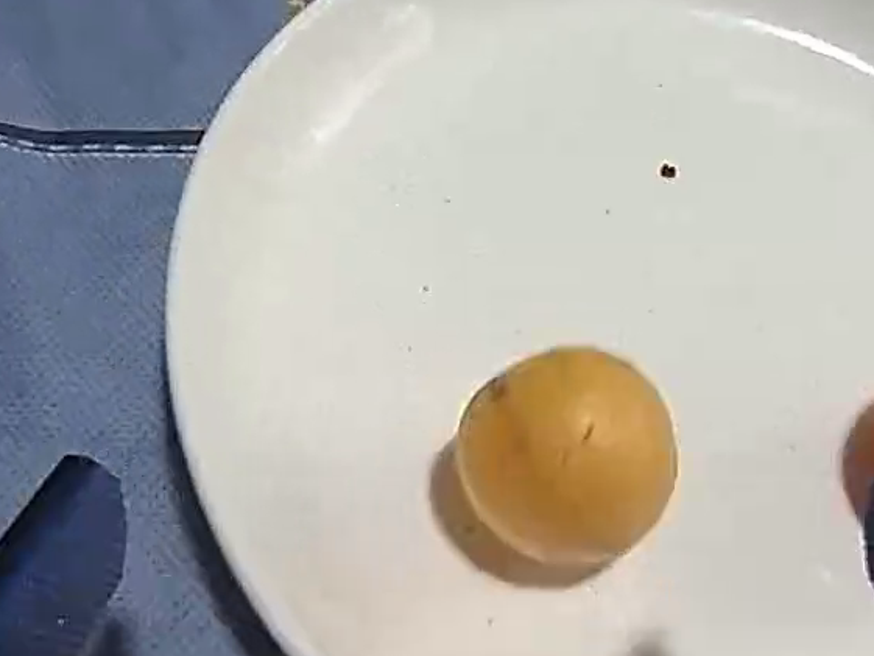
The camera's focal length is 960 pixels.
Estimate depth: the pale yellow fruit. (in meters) The camera sees the pale yellow fruit at a depth of 0.160 meters.
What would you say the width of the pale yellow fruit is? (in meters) The physical width of the pale yellow fruit comes out to 0.039 meters.
